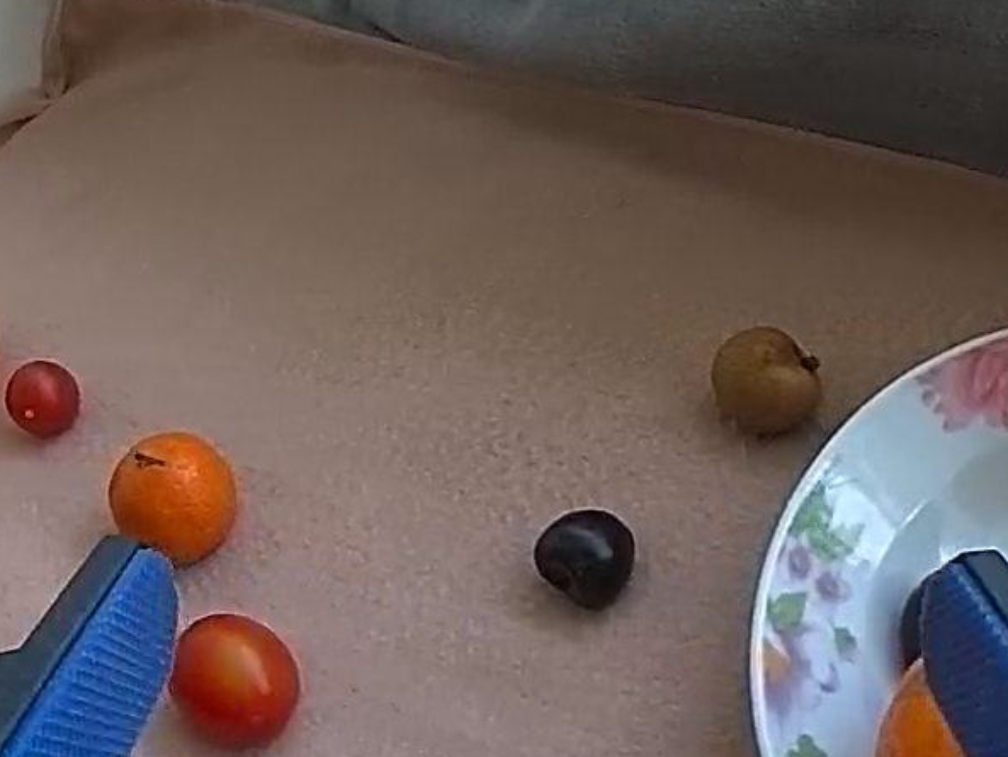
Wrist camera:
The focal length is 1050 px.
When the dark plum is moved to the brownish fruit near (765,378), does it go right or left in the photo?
Right
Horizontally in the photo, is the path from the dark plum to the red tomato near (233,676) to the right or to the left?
Left
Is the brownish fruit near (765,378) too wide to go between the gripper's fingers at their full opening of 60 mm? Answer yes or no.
No
